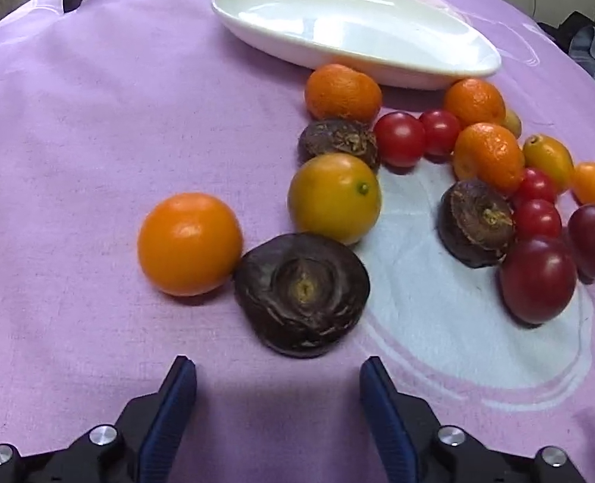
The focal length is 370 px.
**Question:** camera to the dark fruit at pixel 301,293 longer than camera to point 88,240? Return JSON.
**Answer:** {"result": false}

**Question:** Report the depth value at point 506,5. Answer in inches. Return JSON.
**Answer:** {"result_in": 20.5}

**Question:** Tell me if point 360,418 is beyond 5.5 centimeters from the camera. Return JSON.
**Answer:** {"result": true}

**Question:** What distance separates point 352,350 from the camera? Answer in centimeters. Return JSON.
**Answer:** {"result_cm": 13.0}

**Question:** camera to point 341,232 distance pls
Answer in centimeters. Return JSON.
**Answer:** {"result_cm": 13.6}

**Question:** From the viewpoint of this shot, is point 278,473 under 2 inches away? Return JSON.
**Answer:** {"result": false}

